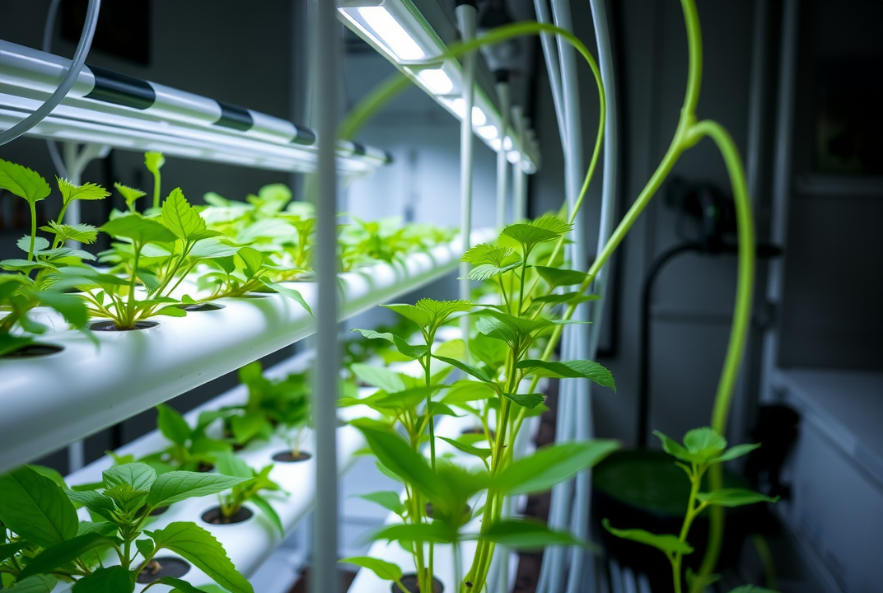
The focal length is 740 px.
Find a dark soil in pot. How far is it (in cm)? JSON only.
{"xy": [121, 329], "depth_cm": 51.8}
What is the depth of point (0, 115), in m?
0.638
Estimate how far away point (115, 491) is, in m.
0.519
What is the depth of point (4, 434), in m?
0.363
